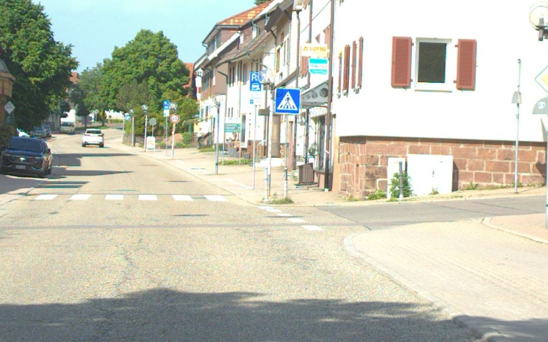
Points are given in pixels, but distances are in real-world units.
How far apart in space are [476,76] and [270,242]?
62.5ft

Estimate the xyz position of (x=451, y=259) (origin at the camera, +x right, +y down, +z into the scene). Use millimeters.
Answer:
(2280, 1133, 21844)

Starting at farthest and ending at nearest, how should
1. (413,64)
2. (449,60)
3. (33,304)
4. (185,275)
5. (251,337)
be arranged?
(449,60) > (413,64) > (185,275) > (33,304) > (251,337)

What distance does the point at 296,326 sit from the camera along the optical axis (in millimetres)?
14083

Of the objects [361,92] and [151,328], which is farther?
[361,92]

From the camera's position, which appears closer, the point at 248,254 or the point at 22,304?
the point at 22,304

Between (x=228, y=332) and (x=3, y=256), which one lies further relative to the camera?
(x=3, y=256)

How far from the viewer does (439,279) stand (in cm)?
1875

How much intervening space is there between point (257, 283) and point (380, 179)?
25.4 metres

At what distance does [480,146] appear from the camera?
43.4 metres

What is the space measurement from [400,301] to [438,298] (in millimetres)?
398

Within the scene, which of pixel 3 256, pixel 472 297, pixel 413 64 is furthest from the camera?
pixel 413 64

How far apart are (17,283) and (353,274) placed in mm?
3936

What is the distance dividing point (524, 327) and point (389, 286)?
388 centimetres

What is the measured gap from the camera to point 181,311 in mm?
15216

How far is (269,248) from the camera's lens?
2408 centimetres

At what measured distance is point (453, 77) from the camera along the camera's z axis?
1868 inches

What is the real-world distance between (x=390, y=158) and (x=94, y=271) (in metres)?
24.4

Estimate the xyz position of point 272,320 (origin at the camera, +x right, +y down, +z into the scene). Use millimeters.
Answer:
(-17, 1279, 14536)

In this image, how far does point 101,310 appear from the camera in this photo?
1525 cm

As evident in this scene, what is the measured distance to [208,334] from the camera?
13436 mm

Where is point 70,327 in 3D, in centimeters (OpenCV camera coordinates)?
(-167, 128, 1382)

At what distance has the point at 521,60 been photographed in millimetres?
43218
